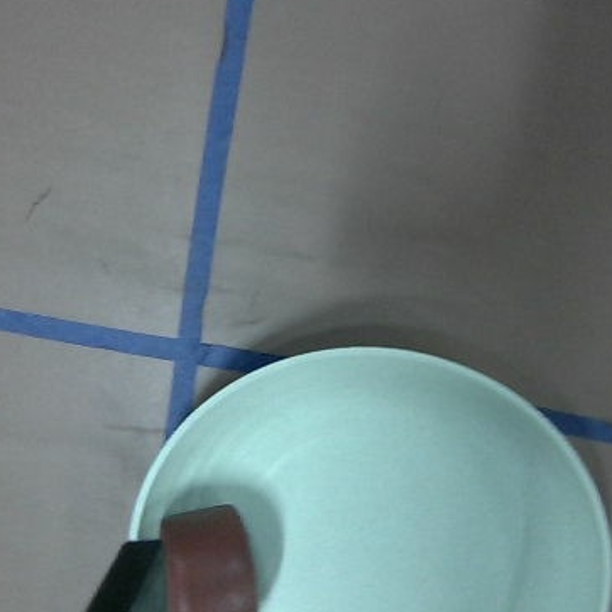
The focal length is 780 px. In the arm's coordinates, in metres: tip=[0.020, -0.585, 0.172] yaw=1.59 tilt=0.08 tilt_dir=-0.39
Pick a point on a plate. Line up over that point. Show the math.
Plate: at (426, 524)
Going straight down, the gripper lands at: (382, 355)
Gap right in the image ~ 0.019 m
Gap up in the image ~ -0.082 m
Image right, in the arm's axes = (cos(yaw), sin(yaw)) = (cos(1.59), sin(1.59)) = (-0.019, 1.000)
Image up, in the arm's axes = (-sin(yaw), cos(yaw)) = (-1.000, -0.019)
Move = gap right * image right + gap up * image up = 0.019 * (-0.019, 1.000) + (-0.082) * (-1.000, -0.019) = (0.082, 0.021) m
Target = tip + move = (0.020, -0.585) + (0.082, 0.021) = (0.102, -0.564) m
Length of the move = sqrt(0.082**2 + 0.021**2) = 0.085 m
Lined up to begin with (within 0.02 m)? 0.085 >= 0.02, so no
